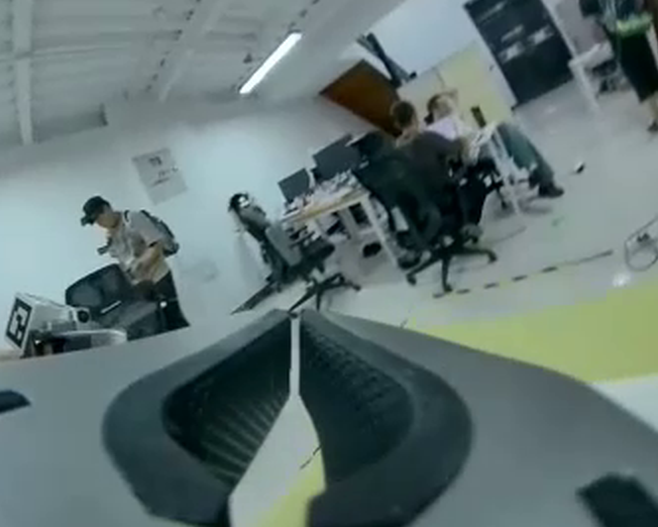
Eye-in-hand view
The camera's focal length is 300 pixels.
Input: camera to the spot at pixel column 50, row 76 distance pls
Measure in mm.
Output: about 1594 millimeters
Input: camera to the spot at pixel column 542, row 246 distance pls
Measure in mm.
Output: about 1790 millimeters
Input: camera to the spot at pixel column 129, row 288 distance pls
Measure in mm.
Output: about 1285 millimeters
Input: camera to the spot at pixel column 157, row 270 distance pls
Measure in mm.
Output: about 2191 millimeters
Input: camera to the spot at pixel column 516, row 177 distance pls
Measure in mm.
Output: about 2286 millimeters
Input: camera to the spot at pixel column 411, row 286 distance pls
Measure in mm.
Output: about 2346 millimeters
